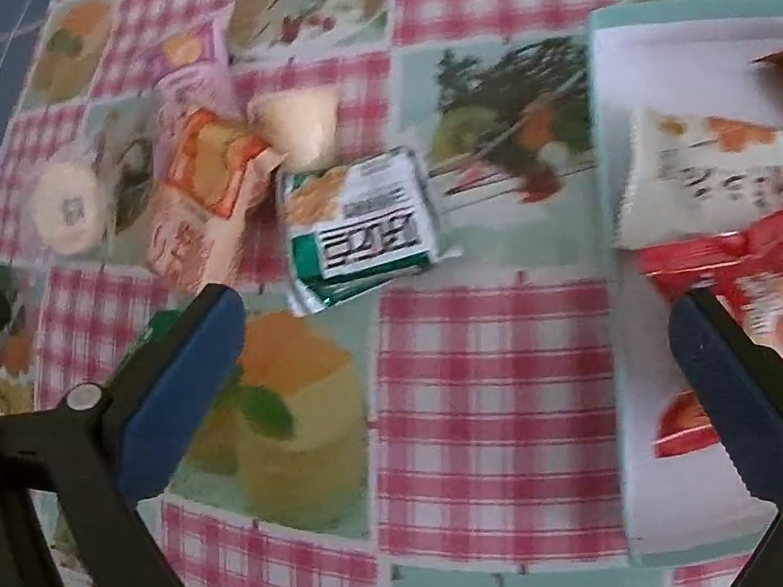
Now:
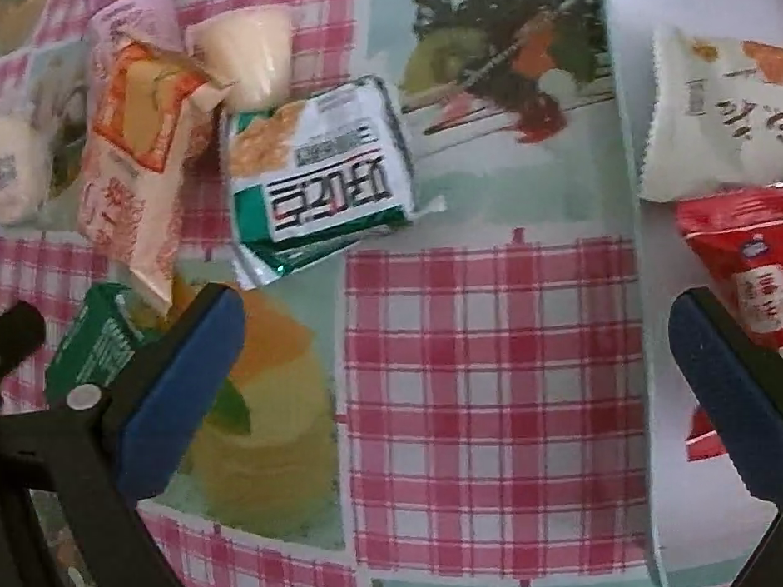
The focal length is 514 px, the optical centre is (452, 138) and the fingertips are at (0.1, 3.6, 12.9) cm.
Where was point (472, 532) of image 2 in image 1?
[479, 522]
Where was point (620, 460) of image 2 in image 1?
[602, 460]
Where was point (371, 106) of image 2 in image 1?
[404, 171]
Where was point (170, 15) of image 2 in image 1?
[228, 84]
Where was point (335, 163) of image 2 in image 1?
[375, 217]
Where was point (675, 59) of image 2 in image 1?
[649, 134]
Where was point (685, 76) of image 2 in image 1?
[657, 147]
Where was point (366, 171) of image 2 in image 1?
[400, 223]
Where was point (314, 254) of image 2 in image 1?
[356, 289]
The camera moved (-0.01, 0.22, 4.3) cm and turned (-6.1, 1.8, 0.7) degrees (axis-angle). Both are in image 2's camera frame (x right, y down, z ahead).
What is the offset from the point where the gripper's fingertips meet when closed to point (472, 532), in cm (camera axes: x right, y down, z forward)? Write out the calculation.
Match in image 1: (479, 522)
Lens distortion: significant, but it mostly cancels in the depth
Corrected for the turn = (479, 522) rotated by (6.1, -1.8, -0.7) degrees = (466, 442)
Disparity in y = 442 - 532 = -90 px
Pixels from centre = 442 - 138 = 304 px
Depth = (focal length * move down - pixels from centre * move ahead) / disparity = (514 * 0.22 - 304 * 4.3) / (-90) = (113.08 - 1307.2) / (-90) = -1194.12 / (-90) = 13.3 cm
Right of the camera ≈ 0.6 cm
Down from the camera ≈ 13.0 cm
Offset = (right, down, depth) - fingertips = (0.6, 13.0, 13.3) - (0.1, 3.6, 12.9) = (0.5, 9.4, 0.4) cm
Between the fingers? no
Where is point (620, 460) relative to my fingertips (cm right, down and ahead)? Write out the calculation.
Match in image 1: (602, 460)
Lens distortion: significant, but it mostly cancels in the depth
Corrected for the turn = (602, 460) rotated by (6.1, -1.8, -0.7) degrees = (580, 384)
Disparity in y = 384 - 460 = -76 px
Pixels from centre = 384 - 138 = 246 px
Depth = (focal length * move down - pixels from centre * move ahead) / disparity = (514 * 0.22 - 246 * 4.3) / (-76) = (113.08 - 1057.8) / (-76) = -944.72 / (-76) = 12.4 cm
Right of the camera ≈ 5.0 cm
Down from the camera ≈ 9.5 cm
Offset = (right, down, depth) - fingertips = (5.0, 9.5, 12.4) - (0.1, 3.6, 12.9) = (4.9, 5.9, -0.5) cm
Between the fingers? no
